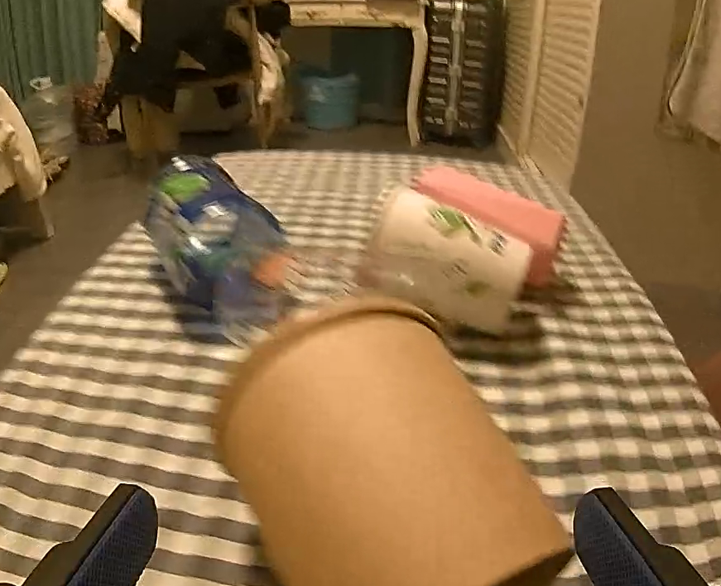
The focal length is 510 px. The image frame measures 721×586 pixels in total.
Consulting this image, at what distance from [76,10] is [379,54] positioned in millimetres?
1918

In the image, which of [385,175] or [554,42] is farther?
[554,42]

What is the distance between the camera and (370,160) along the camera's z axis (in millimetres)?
524

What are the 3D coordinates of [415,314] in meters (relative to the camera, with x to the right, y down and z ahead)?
(0.016, 0.006, 0.152)

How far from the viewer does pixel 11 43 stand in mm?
2532

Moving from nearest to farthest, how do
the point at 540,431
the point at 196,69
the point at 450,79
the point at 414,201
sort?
the point at 540,431 < the point at 414,201 < the point at 196,69 < the point at 450,79

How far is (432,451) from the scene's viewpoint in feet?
0.366

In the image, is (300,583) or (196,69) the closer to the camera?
(300,583)

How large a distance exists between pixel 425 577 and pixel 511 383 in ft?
0.527

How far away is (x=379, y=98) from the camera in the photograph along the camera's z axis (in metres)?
2.533

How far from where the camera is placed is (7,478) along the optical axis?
17.5 cm

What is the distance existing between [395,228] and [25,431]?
0.683ft

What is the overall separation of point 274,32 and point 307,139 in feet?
2.077

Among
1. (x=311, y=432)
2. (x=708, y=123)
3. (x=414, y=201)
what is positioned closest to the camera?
(x=311, y=432)

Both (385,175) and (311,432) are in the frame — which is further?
(385,175)

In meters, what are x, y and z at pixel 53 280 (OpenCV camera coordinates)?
(-0.884, -0.057, 1.283)

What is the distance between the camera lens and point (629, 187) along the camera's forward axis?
1.184 metres

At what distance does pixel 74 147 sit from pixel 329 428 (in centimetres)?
281.6

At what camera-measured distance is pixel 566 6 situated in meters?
1.349

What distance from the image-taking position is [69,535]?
0.511 feet

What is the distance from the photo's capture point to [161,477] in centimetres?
18.5

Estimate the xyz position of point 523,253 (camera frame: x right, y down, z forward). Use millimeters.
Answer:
(82, -21, 248)

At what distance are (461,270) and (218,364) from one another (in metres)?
0.129
